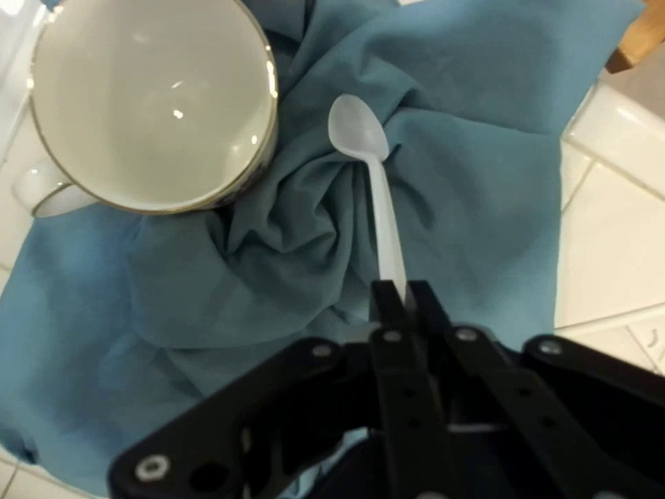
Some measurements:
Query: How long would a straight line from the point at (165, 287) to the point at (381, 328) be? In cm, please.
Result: Around 14.4 cm, point to point.
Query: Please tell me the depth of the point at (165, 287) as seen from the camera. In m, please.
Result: 0.244 m, roughly.
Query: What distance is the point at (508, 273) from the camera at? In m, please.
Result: 0.284 m or so.
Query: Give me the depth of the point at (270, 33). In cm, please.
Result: Estimated at 25.1 cm.
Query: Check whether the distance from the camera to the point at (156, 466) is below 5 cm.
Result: No
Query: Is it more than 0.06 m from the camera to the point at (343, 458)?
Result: Yes
